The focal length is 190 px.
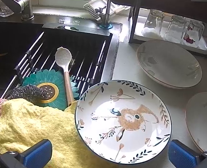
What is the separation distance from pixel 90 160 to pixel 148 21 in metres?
0.467

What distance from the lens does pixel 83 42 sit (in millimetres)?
608

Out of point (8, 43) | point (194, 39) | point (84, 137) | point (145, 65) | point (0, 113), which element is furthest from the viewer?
point (8, 43)

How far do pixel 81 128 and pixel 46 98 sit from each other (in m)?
0.187

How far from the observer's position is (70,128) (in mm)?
346

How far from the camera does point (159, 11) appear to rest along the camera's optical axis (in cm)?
56.1

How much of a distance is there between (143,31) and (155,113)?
0.313 m

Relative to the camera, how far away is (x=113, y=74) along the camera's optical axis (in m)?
0.468

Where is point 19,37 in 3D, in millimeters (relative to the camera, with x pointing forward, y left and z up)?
(661, 324, 184)

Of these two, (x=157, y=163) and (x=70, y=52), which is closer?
(x=157, y=163)

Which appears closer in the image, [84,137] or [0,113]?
[84,137]

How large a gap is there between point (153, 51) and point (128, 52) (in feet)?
0.236

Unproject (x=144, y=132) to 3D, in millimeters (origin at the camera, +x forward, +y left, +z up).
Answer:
(357, -81, -96)

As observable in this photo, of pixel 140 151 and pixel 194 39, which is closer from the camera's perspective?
pixel 140 151

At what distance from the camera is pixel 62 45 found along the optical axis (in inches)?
24.48

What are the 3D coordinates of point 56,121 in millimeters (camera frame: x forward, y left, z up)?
(347, 91, -71)

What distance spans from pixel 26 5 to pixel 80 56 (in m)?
0.271

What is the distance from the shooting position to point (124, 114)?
38.3 centimetres

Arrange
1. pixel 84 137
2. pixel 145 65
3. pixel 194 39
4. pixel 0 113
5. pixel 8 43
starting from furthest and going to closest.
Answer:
pixel 8 43
pixel 194 39
pixel 145 65
pixel 0 113
pixel 84 137

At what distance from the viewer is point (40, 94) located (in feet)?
1.527

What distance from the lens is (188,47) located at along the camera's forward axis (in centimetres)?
55.4

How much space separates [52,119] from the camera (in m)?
0.347

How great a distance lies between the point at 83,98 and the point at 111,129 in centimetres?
8.3
